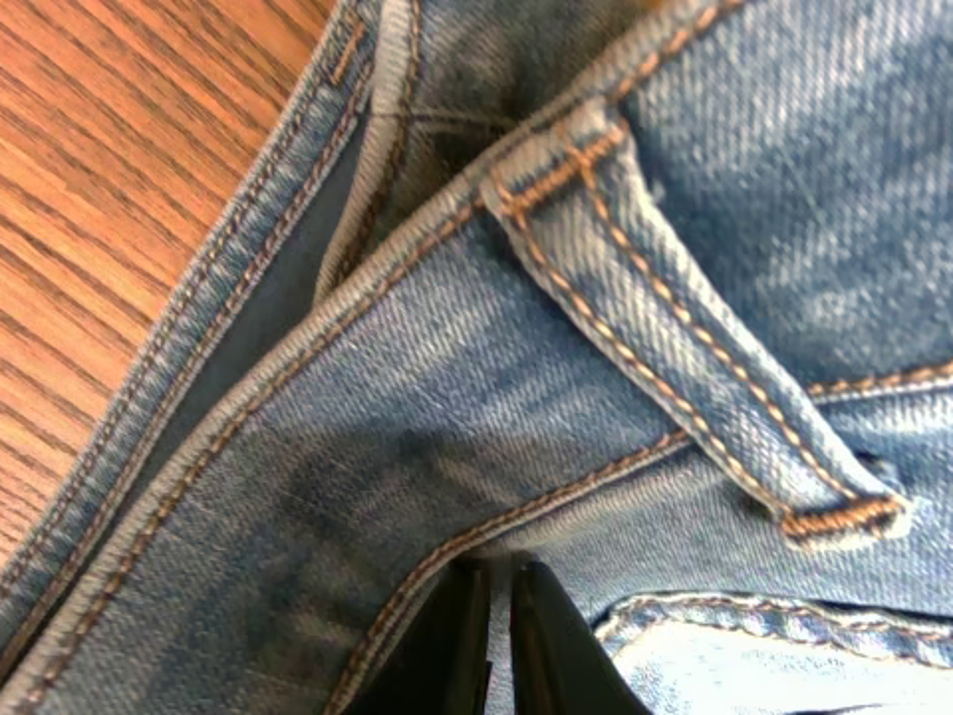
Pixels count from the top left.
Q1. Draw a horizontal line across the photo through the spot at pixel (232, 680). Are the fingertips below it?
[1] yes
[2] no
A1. 2

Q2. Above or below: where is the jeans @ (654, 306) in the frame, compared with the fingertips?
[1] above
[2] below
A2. 1

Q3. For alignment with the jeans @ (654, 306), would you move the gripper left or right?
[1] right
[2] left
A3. 1

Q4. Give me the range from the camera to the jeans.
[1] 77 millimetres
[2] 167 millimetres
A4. 1

